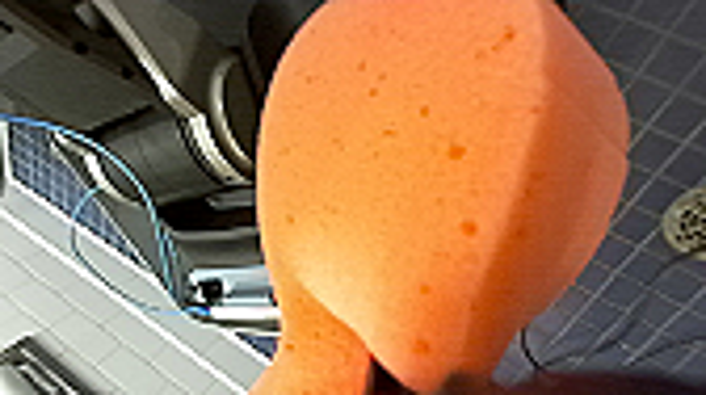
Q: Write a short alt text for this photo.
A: A large speckled, rounded object fills the middle of the view, with a tiled surface and machinery behind it.
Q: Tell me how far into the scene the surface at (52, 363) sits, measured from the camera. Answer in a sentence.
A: The scene depth at the surface at (52, 363) is 89.0 cm.
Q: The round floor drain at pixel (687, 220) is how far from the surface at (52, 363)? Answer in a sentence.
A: The round floor drain at pixel (687, 220) lies at a distance from the surface at (52, 363) of about 131.5 cm.
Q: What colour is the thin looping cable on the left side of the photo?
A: Light blue
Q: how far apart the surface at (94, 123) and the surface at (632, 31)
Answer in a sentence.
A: The real-world distance between the surface at (94, 123) and the surface at (632, 31) is approximately 63.1 cm.
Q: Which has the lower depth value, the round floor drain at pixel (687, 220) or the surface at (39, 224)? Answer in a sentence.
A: Of the round floor drain at pixel (687, 220) and the surface at (39, 224), the camera is closer to the round floor drain at pixel (687, 220).
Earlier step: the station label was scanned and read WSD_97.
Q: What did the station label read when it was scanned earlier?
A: The station label read WSD_97.
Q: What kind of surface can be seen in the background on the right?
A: It is a dark grey tiled surface with pale grout lines.
